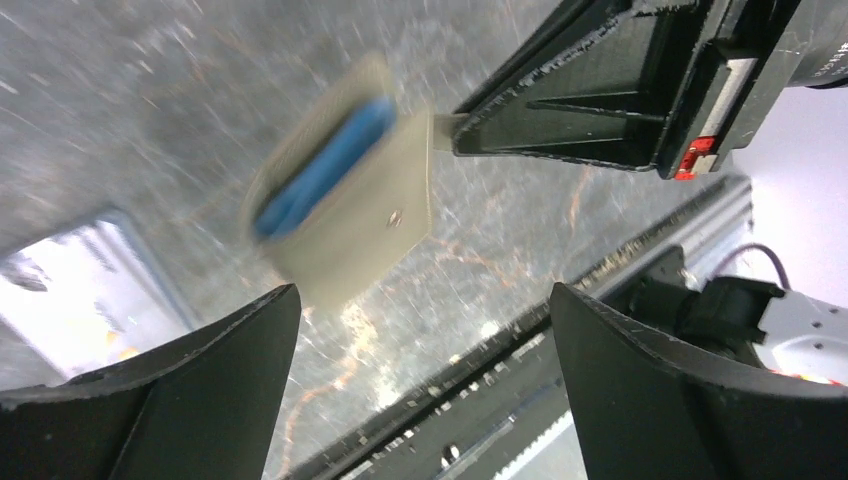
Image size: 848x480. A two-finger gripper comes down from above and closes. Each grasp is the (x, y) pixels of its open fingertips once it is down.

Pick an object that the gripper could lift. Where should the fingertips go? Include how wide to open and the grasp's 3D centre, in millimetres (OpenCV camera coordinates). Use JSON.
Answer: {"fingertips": [[277, 112], [429, 252]], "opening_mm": 90, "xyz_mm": [-29, -22, 184]}

